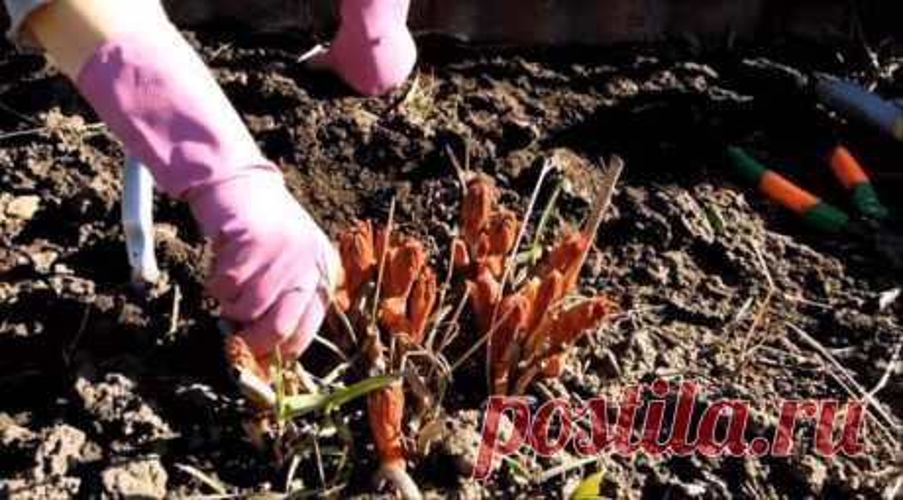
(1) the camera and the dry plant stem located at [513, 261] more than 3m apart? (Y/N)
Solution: N
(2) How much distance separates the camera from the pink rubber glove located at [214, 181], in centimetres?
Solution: The pink rubber glove located at [214, 181] sits about 141.8cm away.
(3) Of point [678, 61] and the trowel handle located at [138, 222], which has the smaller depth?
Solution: It looks like the trowel handle located at [138, 222] is nearer.
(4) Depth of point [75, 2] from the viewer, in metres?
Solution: Estimated at 1.423m.
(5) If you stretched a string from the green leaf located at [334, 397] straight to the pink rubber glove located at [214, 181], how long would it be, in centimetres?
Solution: About 16.4cm, straight-line.
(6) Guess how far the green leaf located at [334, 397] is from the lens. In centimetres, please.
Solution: The green leaf located at [334, 397] sits about 142.5cm away.
